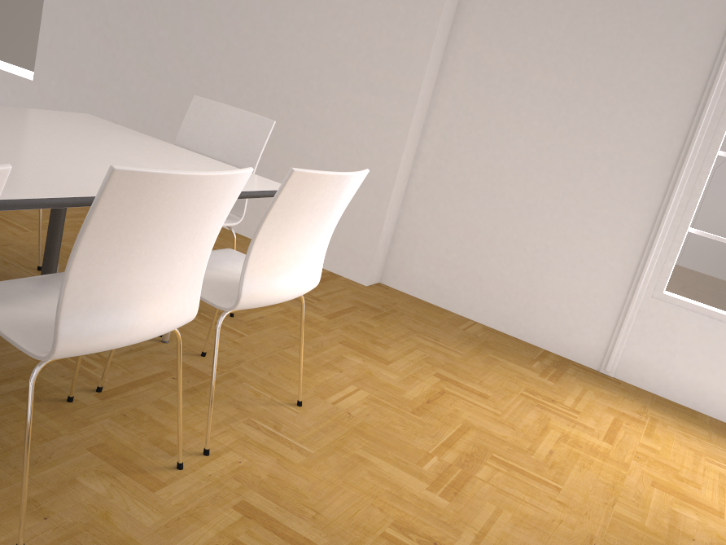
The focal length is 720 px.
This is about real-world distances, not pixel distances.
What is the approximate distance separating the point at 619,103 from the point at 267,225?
8.23 feet

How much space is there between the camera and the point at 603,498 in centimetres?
265

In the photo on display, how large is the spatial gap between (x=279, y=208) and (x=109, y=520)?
0.94 metres

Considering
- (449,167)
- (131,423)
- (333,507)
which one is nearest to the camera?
(333,507)

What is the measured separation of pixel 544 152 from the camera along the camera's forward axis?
13.3 feet

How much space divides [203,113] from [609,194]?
2.18 meters

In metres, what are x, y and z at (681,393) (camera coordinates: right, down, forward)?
(1.69, 0.64, 3.87)

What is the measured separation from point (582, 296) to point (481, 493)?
6.21 ft

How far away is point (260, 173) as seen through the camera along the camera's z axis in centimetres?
471

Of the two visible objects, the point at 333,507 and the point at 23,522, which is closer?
the point at 23,522

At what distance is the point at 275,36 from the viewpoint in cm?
454

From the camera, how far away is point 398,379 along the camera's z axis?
3.19 m

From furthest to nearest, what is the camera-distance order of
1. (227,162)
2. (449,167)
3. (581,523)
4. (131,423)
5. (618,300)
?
(449,167), (618,300), (227,162), (581,523), (131,423)

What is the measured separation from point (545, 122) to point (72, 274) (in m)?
3.10

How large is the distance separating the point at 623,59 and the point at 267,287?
2571 millimetres

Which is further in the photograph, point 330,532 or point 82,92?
point 82,92

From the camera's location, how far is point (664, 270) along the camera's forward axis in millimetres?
3840

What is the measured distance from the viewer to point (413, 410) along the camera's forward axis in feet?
9.62

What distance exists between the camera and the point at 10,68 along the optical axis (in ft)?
19.6

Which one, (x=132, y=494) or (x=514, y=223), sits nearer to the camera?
(x=132, y=494)

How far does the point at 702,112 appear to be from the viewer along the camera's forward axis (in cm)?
363

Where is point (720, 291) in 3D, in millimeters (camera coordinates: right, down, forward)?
(1849, 96, 3769)

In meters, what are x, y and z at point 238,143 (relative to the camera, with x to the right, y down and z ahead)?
(-0.57, -0.59, 3.27)
